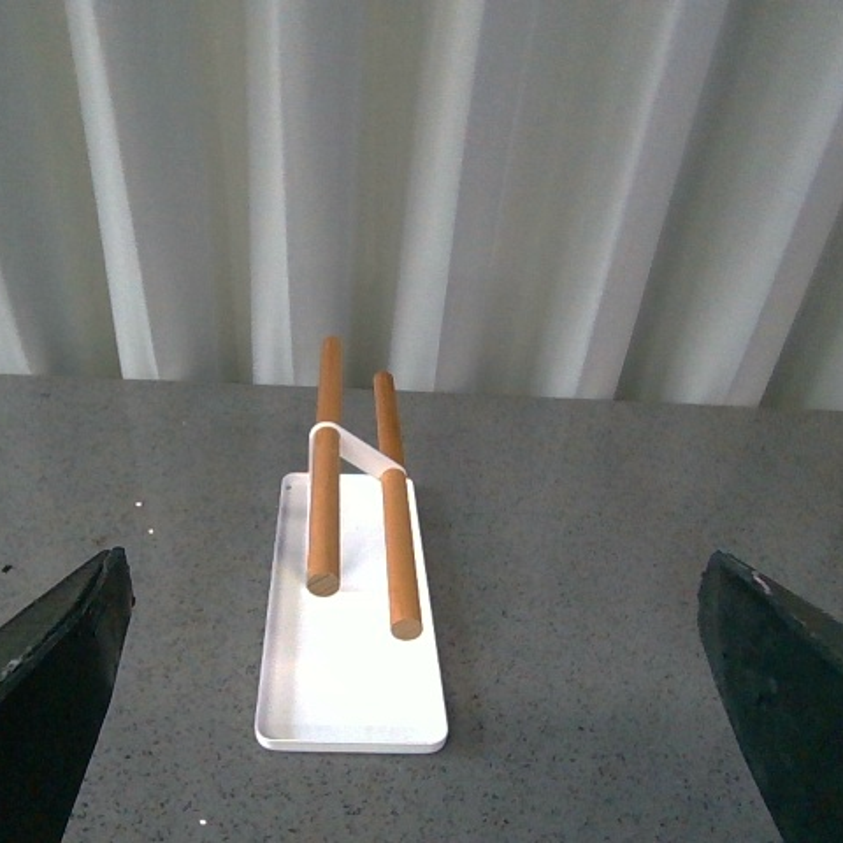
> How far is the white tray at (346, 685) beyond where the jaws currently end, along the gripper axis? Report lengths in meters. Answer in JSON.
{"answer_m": 0.202}
